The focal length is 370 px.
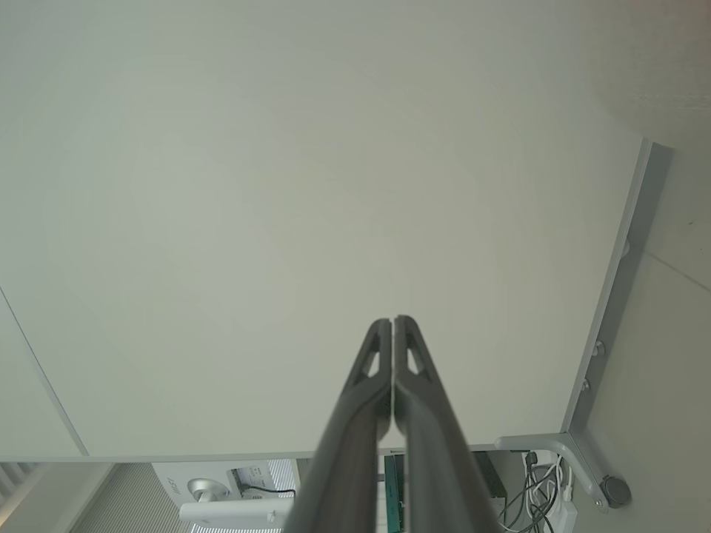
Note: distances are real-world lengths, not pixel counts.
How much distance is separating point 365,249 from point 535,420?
568 millimetres

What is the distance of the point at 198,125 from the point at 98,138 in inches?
6.11

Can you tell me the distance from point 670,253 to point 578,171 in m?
0.211

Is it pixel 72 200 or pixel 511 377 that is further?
pixel 511 377

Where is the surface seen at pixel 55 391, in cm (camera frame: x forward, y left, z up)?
(76.2, 59.5, -24.9)

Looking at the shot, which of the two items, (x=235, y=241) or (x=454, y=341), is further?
(x=454, y=341)

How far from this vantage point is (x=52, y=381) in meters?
0.752

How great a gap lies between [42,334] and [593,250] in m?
1.026

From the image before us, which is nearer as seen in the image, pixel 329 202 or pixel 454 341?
pixel 329 202

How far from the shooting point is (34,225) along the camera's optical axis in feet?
2.067

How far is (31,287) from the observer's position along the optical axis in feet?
2.206

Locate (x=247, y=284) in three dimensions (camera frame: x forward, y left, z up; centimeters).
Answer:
(66.9, 19.0, -3.3)

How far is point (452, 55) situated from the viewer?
1.700ft

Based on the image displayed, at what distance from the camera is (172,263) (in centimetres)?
65.4

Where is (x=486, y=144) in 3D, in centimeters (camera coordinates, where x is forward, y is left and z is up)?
(56.6, -20.8, 19.4)

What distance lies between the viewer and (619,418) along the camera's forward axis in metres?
0.704

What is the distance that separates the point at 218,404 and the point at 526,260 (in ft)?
2.217

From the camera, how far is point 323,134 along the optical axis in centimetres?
56.8

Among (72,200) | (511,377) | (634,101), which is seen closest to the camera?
(634,101)

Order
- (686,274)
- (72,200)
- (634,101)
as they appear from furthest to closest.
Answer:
(72,200), (686,274), (634,101)

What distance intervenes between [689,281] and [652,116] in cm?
47.6

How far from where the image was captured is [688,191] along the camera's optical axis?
52.7cm

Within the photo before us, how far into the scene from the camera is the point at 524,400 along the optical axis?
2.541 ft
